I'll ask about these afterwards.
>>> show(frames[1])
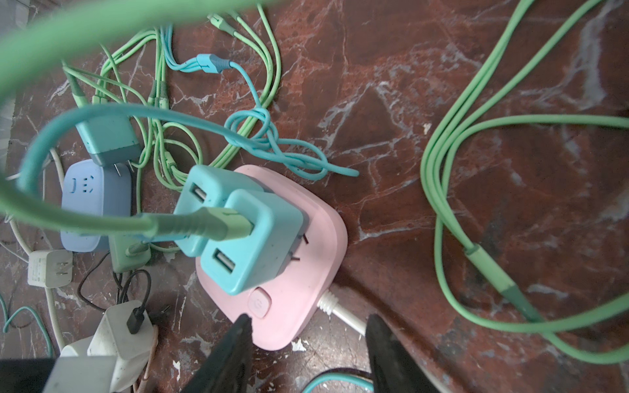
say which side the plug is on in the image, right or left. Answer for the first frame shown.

Left.

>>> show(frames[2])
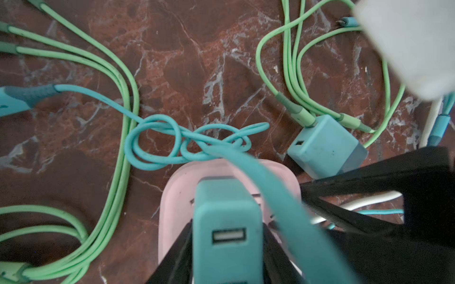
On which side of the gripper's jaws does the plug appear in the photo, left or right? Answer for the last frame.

Right.

